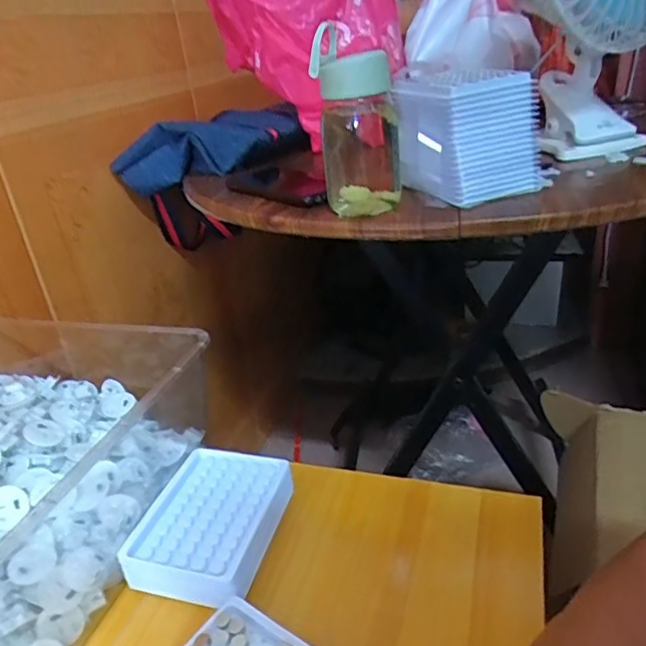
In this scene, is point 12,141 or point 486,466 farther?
point 486,466

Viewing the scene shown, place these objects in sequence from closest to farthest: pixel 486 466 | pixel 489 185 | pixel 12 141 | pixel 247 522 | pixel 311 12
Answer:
pixel 247 522 < pixel 489 185 < pixel 12 141 < pixel 311 12 < pixel 486 466

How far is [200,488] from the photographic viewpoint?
503mm

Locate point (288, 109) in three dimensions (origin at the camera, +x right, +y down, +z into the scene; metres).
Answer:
(-0.051, -0.315, 0.837)

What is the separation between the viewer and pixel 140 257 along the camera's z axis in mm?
899

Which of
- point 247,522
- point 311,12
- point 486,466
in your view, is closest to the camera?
point 247,522

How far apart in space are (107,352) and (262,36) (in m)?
0.460

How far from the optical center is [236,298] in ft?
4.308

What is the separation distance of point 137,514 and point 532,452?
3.545ft

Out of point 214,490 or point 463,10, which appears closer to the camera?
point 214,490

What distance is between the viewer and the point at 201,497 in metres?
0.495

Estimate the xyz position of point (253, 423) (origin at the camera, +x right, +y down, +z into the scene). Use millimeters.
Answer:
(-164, 238, 1337)

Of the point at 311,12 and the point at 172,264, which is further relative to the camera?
the point at 172,264

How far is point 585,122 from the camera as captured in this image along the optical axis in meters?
0.623

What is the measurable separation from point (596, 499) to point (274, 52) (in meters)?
0.665

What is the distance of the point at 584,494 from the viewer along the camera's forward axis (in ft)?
1.960

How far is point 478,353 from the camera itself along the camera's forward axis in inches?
52.79

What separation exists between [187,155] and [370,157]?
1.053 ft

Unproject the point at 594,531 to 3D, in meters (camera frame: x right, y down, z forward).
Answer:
(0.267, 0.205, 0.558)

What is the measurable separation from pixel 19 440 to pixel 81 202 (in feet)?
1.255

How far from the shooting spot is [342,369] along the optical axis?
1479 mm

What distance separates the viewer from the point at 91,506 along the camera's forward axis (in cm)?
45.7

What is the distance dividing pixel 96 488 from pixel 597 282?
1.387 meters
